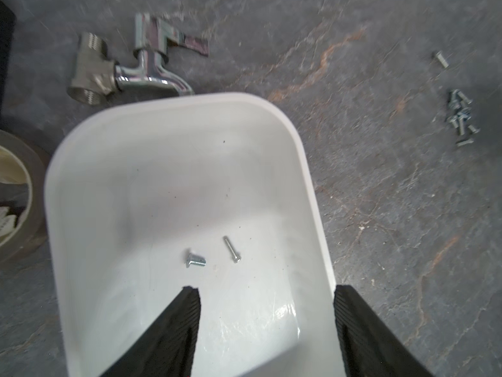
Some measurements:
Q1. how do i move the hand so it points straight at the chrome tap, left/right and up/down
Give it in cm.
A1. 13.4 to the left, 7.7 up

Q2. If we only count the gripper's forward direction, how far is the screw at (x=227, y=242) from the fingertips (cm)? Digits only.
A2. 9.0

Q3. What's the range from the camera to the tape roll (cm)? Digits only.
A3. 15.7

Q4. Is the chrome tap still farther away than 30 cm along the line the tool tip is pointing? Return a boolean.
A4. False

Q5. Which way should I jog the tool to line it up with the tape roll, left or right?
A5. left

